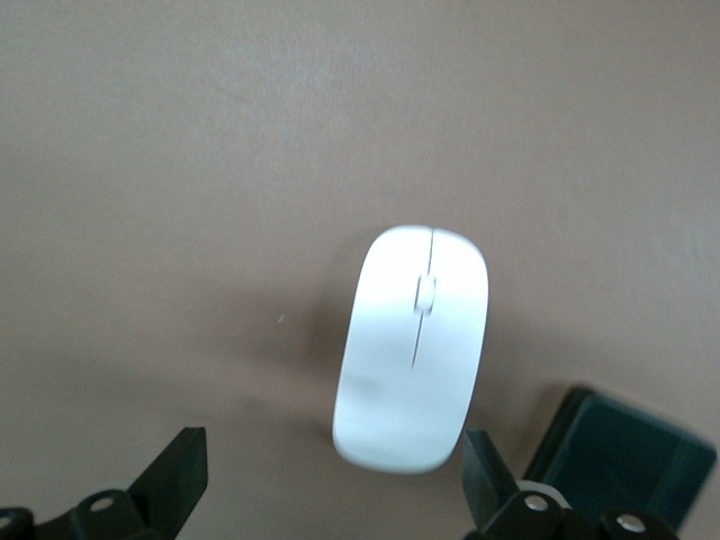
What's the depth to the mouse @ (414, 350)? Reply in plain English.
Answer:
Judging by eye, the mouse @ (414, 350) is 17.8 centimetres from the camera.
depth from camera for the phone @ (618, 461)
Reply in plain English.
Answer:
In camera coordinates, the phone @ (618, 461) has a depth of 20.0 centimetres.
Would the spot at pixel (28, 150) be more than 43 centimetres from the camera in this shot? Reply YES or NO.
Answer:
NO
